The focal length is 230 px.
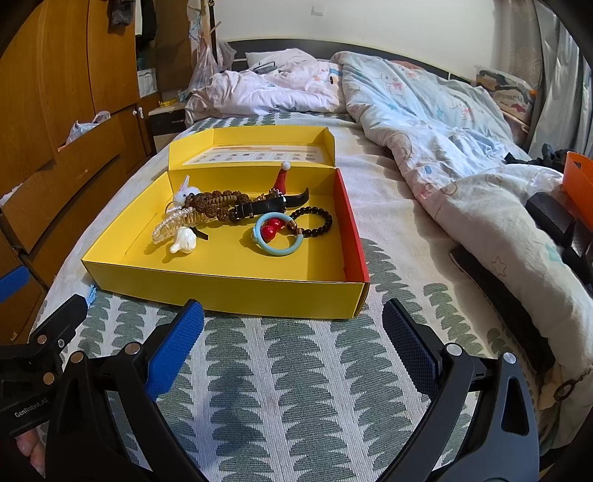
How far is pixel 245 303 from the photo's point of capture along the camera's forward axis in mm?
203

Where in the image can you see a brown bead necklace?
[215, 202]

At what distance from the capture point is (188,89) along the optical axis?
1082mm

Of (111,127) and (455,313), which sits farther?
(111,127)

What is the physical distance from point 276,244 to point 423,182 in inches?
11.94

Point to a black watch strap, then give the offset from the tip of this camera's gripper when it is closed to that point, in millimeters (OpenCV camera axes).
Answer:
[267, 206], offset (-36, -80, 186)

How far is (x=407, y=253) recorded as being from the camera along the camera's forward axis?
29.8cm

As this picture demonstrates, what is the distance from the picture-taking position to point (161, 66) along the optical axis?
1.222 meters

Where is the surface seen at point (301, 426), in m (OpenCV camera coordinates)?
(0.007, 0.160, 0.147)

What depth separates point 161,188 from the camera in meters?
0.376

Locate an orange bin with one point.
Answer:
[578, 178]

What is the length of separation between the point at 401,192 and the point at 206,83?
1.260m

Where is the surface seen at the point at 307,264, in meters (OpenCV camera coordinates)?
(0.018, 0.031, 0.266)

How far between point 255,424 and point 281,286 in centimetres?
12.8

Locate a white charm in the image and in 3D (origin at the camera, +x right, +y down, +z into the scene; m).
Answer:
[184,241], at (-0.134, 0.004, 0.262)

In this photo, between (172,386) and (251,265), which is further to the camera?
(251,265)

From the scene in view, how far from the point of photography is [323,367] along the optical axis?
7.27 inches

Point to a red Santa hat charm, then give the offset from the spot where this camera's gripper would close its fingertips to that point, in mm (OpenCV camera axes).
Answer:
[281, 180], offset (-19, -125, 218)

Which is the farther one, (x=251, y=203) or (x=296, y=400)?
(x=251, y=203)

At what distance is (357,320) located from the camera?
0.710 ft

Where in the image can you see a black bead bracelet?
(319, 219)

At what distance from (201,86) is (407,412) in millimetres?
1523

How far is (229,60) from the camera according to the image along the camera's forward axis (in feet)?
3.618
